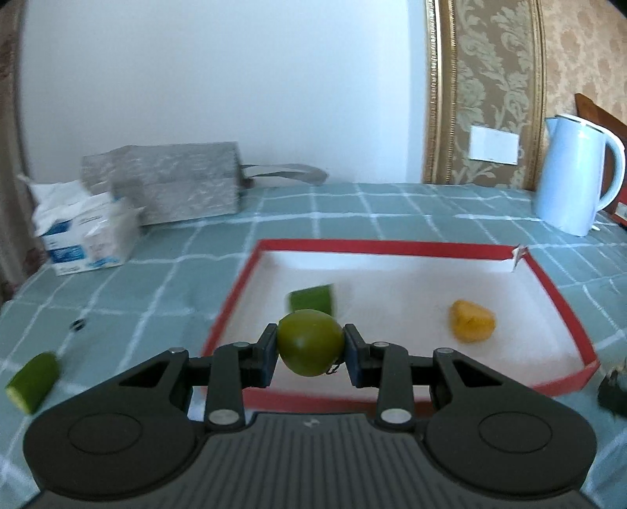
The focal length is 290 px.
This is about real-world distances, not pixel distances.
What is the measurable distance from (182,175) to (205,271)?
0.628 feet

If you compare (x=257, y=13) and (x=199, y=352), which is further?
(x=257, y=13)

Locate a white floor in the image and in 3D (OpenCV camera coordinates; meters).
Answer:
[395, 300], at (0.081, 0.038, 0.273)

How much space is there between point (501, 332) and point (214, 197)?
42.4 cm

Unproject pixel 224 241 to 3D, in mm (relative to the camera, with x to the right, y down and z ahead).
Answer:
(-117, -26, 384)

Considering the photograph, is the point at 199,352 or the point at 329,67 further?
the point at 329,67

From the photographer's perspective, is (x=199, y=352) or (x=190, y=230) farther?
(x=190, y=230)

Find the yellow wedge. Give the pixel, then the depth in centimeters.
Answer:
(471, 321), 21.6 centimeters

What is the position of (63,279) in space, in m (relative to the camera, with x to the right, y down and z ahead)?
(-0.356, 0.027, 0.309)

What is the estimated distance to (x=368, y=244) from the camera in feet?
1.027

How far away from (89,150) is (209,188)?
1.836 feet

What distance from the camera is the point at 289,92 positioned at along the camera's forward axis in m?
0.622

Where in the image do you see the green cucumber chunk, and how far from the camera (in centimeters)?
(312, 298), 23.1 centimeters

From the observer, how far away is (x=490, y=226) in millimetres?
419

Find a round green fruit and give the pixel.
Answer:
(310, 341)

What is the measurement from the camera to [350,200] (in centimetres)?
50.5

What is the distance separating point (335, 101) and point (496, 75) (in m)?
0.437

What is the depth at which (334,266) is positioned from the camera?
320 millimetres

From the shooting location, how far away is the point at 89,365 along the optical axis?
0.652 feet

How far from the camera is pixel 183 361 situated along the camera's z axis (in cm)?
8.6

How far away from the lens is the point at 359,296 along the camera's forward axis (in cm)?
28.0
